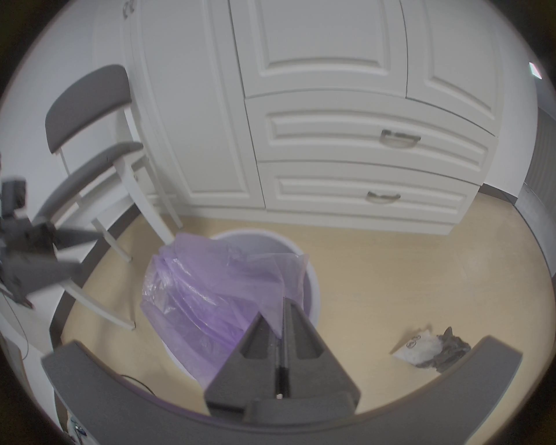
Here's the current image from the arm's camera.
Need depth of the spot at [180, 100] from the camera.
32.9 cm

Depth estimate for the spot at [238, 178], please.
49.4 cm

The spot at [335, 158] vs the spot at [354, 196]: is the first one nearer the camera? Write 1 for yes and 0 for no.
1

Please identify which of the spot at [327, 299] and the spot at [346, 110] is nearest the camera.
The spot at [346, 110]

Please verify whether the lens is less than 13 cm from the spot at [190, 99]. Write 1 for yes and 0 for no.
0

